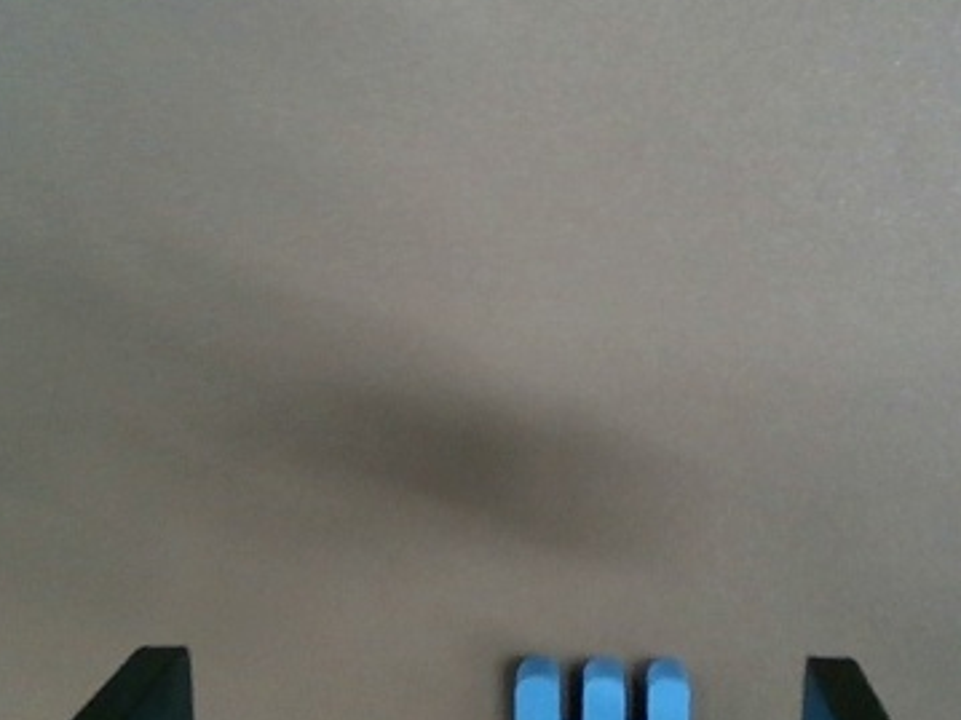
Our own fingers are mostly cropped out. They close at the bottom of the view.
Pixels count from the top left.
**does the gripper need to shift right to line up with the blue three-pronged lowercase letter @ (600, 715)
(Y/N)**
Y

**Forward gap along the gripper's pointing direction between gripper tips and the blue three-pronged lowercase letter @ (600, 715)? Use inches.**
About 2.1in

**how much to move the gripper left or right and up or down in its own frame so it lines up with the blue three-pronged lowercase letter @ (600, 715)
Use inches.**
Right by 0.7in / down by 1.1in

